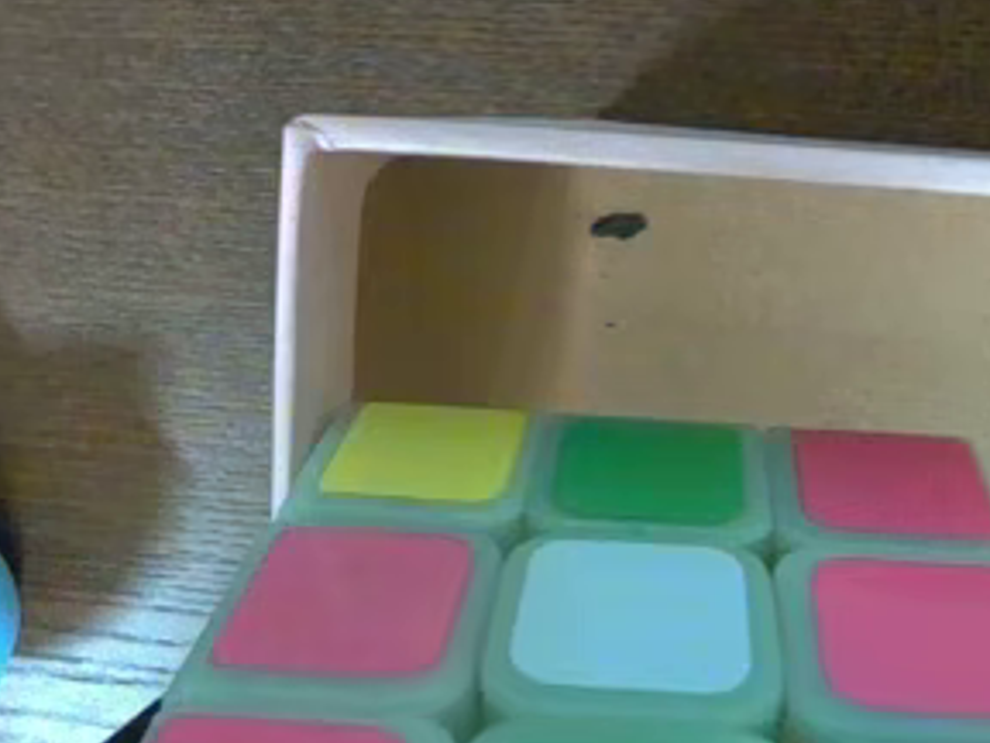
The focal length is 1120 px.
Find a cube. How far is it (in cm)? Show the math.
Position in the image: (634, 631)
Endpoints: (494, 625), (780, 638)
Apparent size = √((780 − 494)² + (638 − 625)²) = 286 px
Real size ≈ 1.9 cm
Distance = focal length × real size / apparent size = 1120 × 1.9 / 286 = 7.4 cm
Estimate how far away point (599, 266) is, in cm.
19.2
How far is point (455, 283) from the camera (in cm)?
19.9
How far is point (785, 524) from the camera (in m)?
0.085
